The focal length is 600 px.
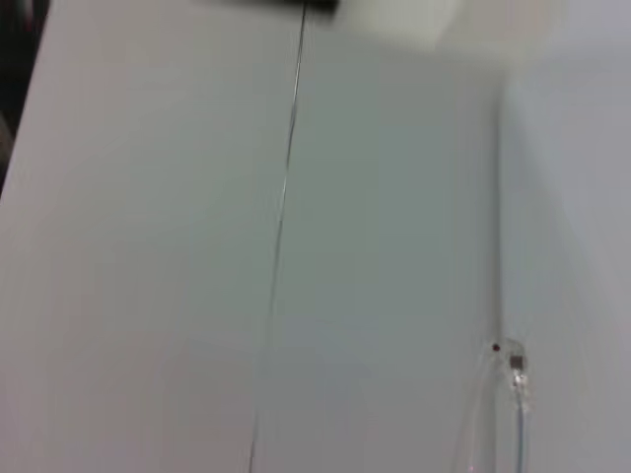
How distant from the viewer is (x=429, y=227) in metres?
0.93

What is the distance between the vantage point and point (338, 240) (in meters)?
0.89

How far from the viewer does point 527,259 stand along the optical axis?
85.1cm

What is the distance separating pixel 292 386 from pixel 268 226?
23.4 cm

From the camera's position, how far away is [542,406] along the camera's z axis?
77.7 centimetres

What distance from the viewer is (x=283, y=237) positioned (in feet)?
2.89

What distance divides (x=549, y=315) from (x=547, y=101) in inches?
11.78

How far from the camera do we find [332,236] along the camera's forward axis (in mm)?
894

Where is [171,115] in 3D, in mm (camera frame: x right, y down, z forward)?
(-227, -184, 901)

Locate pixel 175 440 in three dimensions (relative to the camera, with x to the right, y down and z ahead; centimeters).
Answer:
(-19.2, 26.5, 78.5)

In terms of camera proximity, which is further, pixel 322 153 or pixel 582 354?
pixel 322 153

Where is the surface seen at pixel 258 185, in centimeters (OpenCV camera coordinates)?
(-9.5, -7.9, 89.6)

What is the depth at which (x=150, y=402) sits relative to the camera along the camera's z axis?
2.602ft

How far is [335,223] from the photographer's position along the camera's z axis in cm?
90.0

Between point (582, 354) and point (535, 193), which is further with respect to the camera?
point (535, 193)

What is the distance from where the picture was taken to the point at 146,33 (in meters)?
0.92

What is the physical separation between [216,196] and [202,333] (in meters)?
0.20

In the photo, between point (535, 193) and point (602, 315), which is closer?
point (602, 315)

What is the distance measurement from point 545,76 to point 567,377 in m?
0.42

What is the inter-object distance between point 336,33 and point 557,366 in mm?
622

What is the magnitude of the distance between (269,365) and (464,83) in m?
0.56
